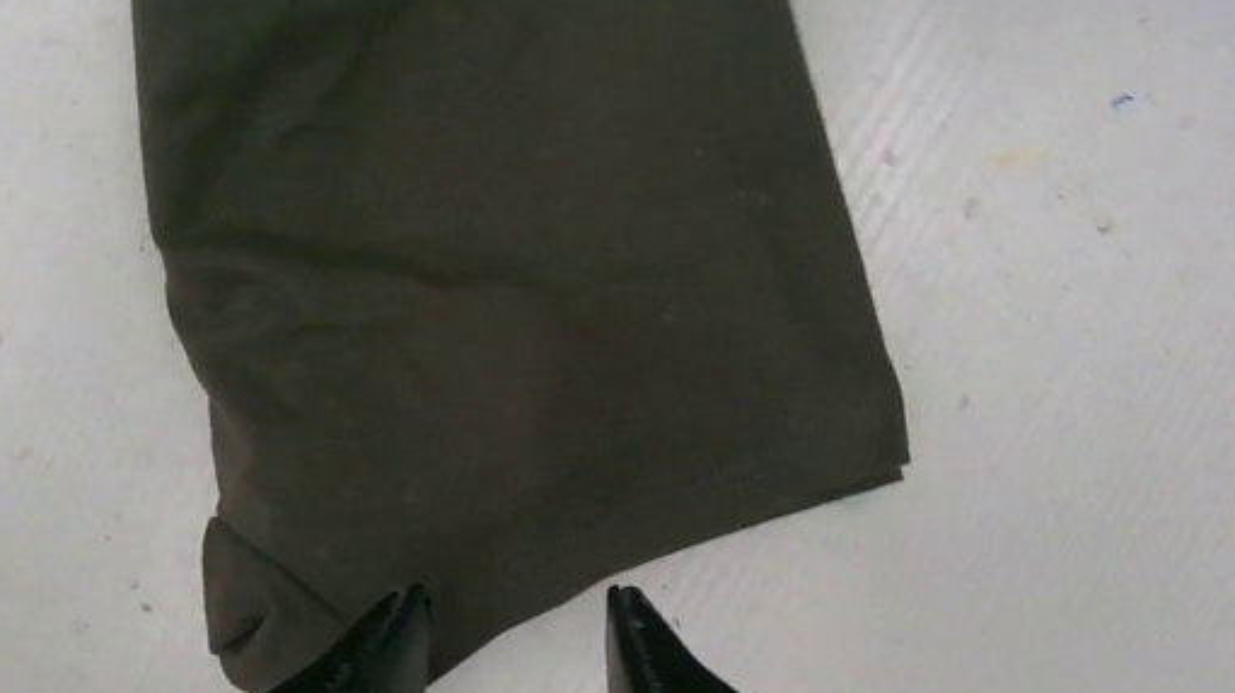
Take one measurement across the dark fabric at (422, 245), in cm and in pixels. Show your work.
Real size ~ 16.4 cm
Opposite edges: (167, 282), (837, 186)
Size in the image = sqrt((837 - 167)**2 + (282 - 186)**2) = 677 px
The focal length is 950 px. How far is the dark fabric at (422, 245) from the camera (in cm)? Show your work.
Depth = focal length * real size / size in the image = 950 * 16.4 / 677 = 23.0 cm
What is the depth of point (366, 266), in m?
0.224
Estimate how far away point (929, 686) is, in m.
0.258
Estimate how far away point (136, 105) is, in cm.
22.4
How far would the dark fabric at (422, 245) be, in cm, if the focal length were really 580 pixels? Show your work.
Depth = focal length * real size / size in the image = 580 * 16.4 / 677 = 14.1 cm
